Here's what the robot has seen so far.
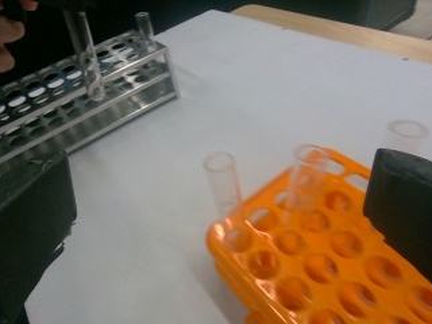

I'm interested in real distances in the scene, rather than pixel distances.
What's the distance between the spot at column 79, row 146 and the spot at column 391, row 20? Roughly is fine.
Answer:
1.95 meters
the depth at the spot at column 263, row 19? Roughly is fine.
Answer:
0.60 meters
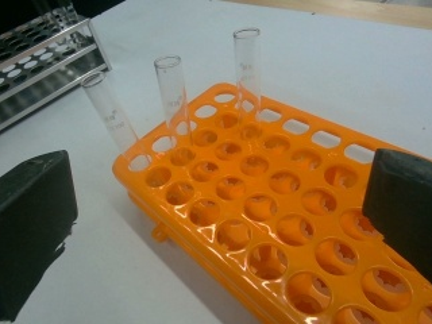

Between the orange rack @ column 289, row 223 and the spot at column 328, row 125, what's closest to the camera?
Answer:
The orange rack @ column 289, row 223
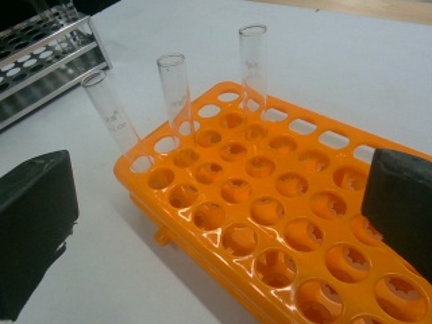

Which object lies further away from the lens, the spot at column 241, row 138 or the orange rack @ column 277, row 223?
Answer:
The spot at column 241, row 138
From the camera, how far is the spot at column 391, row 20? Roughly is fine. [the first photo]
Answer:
1.71 meters
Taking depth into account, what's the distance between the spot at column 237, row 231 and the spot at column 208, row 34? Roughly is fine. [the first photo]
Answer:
0.45 meters
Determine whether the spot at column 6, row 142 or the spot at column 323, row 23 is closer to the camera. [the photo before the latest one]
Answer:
The spot at column 6, row 142
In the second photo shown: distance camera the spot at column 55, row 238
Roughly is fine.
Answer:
0.07 meters
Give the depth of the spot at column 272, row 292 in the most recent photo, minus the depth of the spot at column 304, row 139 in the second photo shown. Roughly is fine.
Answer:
-0.06 meters
